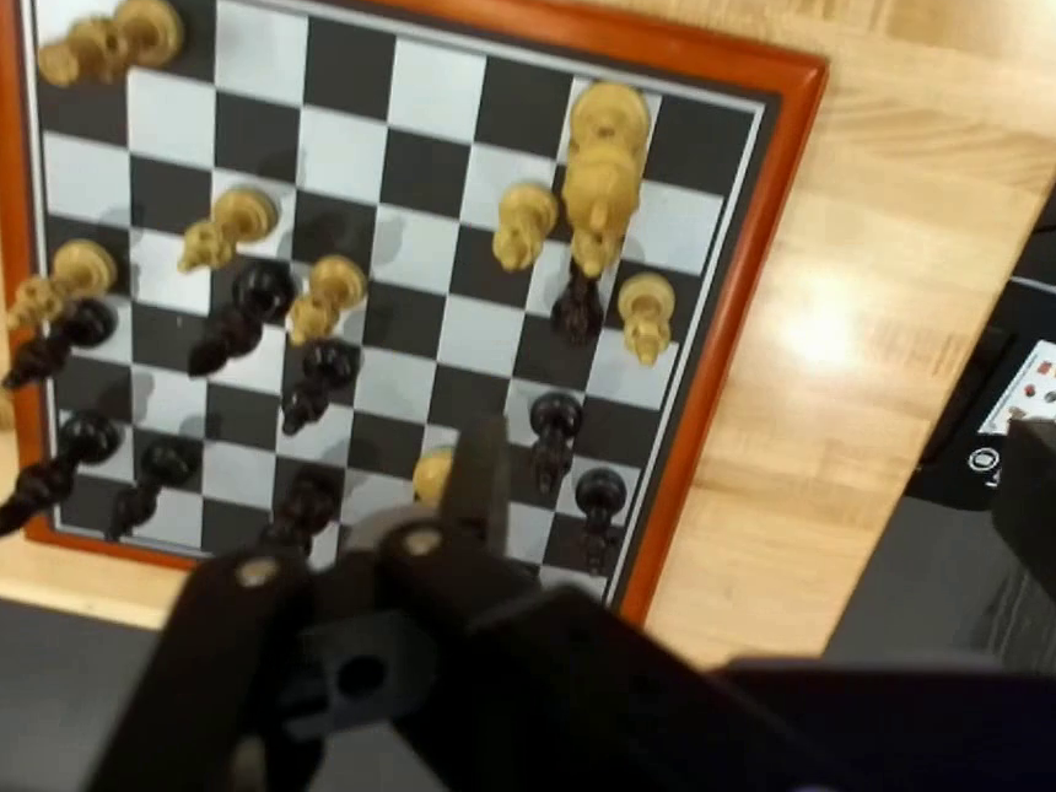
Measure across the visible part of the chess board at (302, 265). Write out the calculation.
Actual span ≈ 36.1 cm
Endpoints: (2, 205), (728, 351)
Span in pixels = sqrt((728 - 2)^2 + (351 - 205)^2) = 741 px
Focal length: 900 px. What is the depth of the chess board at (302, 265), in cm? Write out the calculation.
Depth = focal length * actual span / span in pixels = 900 * 36.1 / 741 = 43.8 cm
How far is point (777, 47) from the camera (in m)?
0.395
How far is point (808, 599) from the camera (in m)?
0.546
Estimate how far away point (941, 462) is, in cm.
103.8
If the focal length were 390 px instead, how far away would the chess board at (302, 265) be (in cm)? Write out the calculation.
Depth = focal length * actual span / span in pixels = 390 * 36.1 / 741 = 19.0 cm
